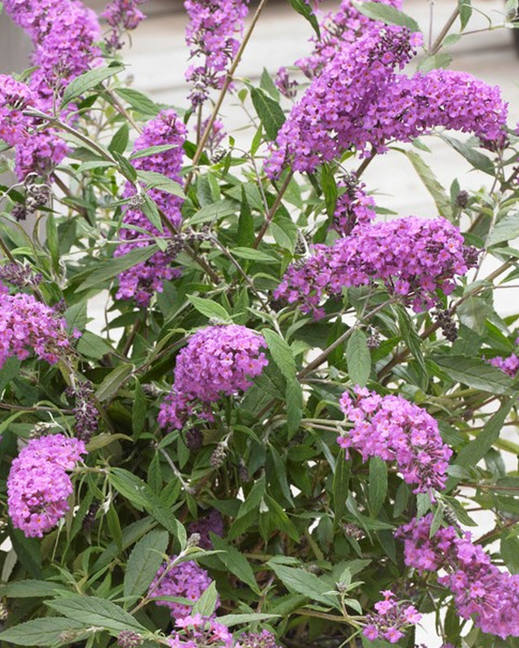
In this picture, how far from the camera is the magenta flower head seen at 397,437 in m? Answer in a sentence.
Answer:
The magenta flower head seen at 397,437 sits 1.25 metres from the camera.
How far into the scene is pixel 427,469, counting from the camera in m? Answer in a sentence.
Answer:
From where the picture was taken, pixel 427,469 is about 1.26 metres away.
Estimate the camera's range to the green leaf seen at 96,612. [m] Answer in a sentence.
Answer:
The scene depth at the green leaf seen at 96,612 is 1.28 metres.
